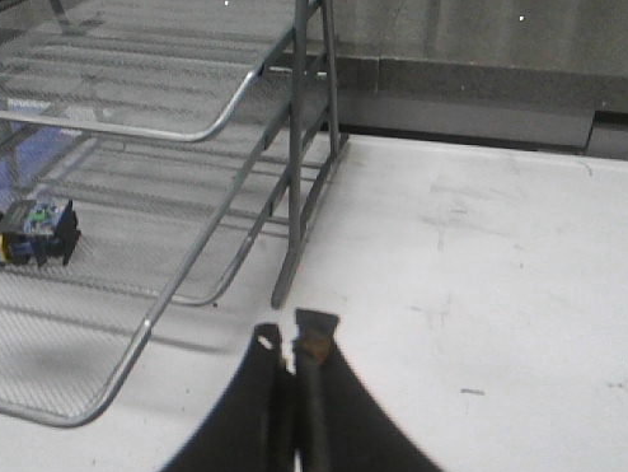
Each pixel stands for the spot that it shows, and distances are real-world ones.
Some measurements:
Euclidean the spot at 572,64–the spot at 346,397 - 64 cm.
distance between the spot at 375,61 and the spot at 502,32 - 17 cm.
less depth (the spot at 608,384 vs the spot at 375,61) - The spot at 608,384.
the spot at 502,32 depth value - 72 cm.
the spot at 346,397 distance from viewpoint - 9 cm.
